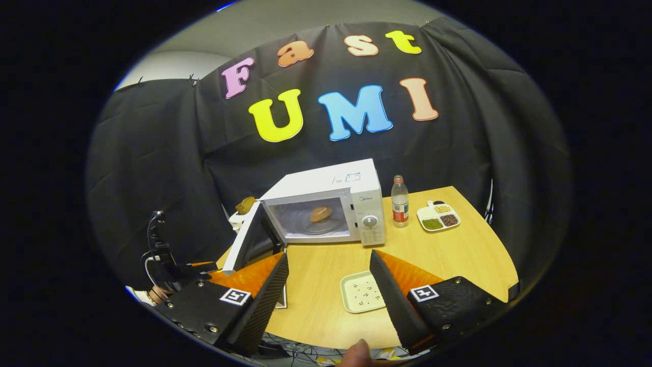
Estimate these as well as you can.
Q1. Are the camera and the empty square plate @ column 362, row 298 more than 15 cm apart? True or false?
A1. true

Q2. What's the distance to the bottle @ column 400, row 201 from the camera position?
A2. approx. 51.4 cm

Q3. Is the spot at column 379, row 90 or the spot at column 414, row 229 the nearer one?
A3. the spot at column 414, row 229

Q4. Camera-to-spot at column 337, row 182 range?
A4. approx. 51.0 cm

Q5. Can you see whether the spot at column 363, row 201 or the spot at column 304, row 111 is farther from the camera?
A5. the spot at column 304, row 111

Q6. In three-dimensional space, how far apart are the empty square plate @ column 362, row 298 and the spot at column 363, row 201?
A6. approx. 30.1 cm

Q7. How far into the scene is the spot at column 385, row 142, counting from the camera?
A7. approx. 75.5 cm

